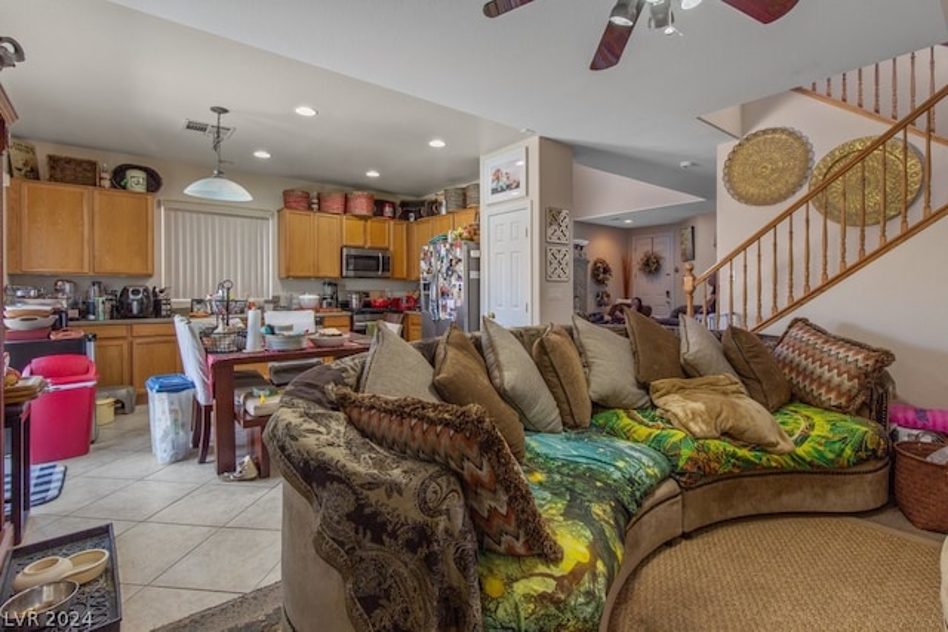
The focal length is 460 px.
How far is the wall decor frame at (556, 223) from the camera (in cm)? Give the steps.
Opposite edges: (558, 207), (558, 243)
Actual span ≈ 35.1 cm
Span in the image = 243 - 207 = 36 px
Depth = focal length · actual span / span in the image = 460 · 35.1 / 36 = 448.5 cm
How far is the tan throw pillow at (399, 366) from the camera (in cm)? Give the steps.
Opposite edges: (362, 370), (433, 370)
Actual span ≈ 26.0 cm
Span in the image = 433 - 362 = 71 px
Depth = focal length · actual span / span in the image = 460 · 26.0 / 71 = 168.5 cm
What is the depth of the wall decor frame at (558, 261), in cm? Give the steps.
Opposite edges: (558, 245), (558, 282)
Actual span ≈ 36.7 cm
Span in the image = 282 - 245 = 37 px
Depth = focal length · actual span / span in the image = 460 · 36.7 / 37 = 456.3 cm
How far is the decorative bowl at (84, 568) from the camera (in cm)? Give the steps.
Opposite edges: (68, 558), (109, 558)
Actual span ≈ 12.6 cm
Span in the image = 109 - 68 = 41 px
Depth = focal length · actual span / span in the image = 460 · 12.6 / 41 = 141.4 cm
